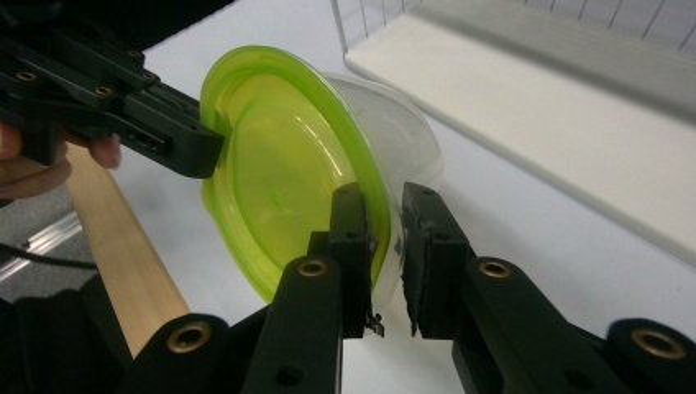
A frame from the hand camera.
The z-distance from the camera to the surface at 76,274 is 111 cm.
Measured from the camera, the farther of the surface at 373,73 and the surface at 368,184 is the surface at 373,73.
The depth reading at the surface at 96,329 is 29 cm.
